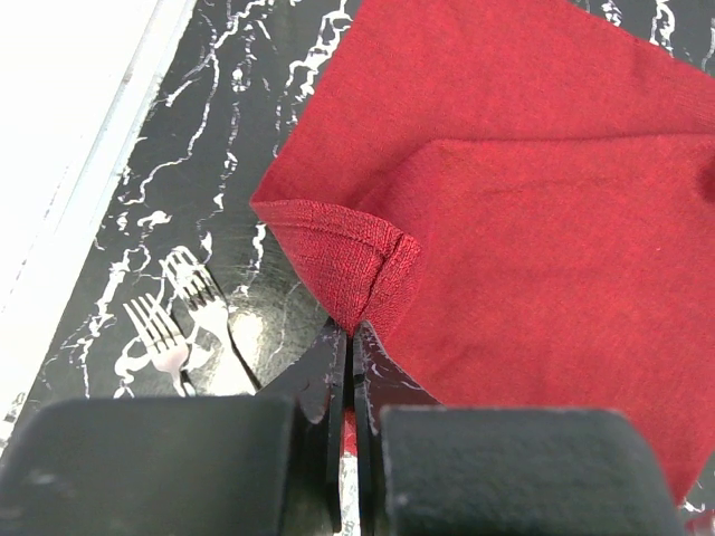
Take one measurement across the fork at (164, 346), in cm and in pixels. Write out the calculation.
True size ≈ 2.8 cm
Endpoints: (148, 355), (183, 337)
Size in the image = √((183 − 148)² + (355 − 337)²) = 39 px
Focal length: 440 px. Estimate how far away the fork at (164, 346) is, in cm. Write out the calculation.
Distance from the camera = focal length × true size ÷ size in the image = 440 × 2.8 ÷ 39 = 31.6 cm
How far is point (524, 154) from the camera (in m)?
0.36
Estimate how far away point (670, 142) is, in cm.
37.3
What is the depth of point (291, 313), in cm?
33.0
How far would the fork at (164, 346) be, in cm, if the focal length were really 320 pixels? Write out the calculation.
Distance from the camera = focal length × true size ÷ size in the image = 320 × 2.8 ÷ 39 = 23.0 cm
